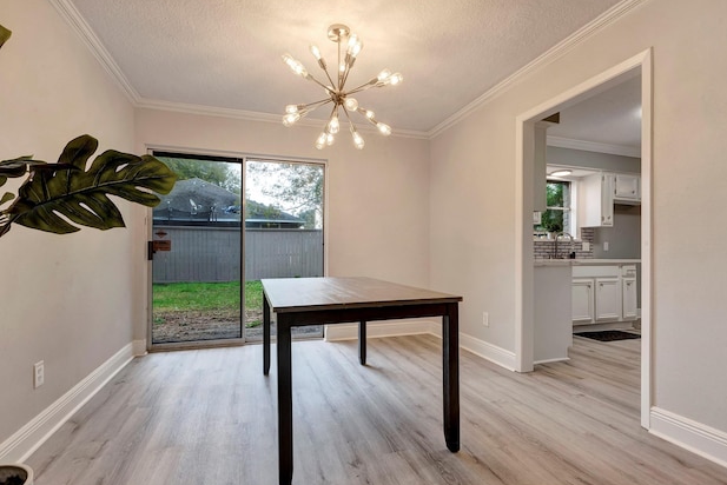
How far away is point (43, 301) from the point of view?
174cm

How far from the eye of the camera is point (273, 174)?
12.1 feet

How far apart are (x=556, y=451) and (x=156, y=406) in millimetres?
2274

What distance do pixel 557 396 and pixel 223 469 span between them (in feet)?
6.85

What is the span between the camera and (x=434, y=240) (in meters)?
4.06

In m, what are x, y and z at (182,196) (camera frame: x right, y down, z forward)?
(-1.84, -0.47, 3.40)

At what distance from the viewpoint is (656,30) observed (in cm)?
184

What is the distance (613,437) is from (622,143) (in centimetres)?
413

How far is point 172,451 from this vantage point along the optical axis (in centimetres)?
164

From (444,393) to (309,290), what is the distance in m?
0.90

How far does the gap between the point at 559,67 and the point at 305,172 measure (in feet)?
8.20

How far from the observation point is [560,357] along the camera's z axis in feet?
10.1

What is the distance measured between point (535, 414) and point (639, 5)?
240cm

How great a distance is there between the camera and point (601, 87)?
218cm

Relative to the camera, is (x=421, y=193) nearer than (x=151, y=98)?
No

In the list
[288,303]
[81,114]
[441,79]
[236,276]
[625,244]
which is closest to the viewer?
[288,303]

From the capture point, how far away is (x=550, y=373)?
2.73 meters

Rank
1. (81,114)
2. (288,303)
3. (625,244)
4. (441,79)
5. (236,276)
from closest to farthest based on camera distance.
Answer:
(288,303) < (81,114) < (441,79) < (236,276) < (625,244)

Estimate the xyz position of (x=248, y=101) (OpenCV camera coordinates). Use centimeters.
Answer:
(-110, -134, 321)

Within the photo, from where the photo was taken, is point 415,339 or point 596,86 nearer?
point 596,86

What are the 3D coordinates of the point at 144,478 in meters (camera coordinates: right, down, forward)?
(-0.94, 1.01, 1.44)

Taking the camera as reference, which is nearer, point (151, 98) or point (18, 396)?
point (18, 396)

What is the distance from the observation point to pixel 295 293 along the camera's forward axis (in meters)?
1.80
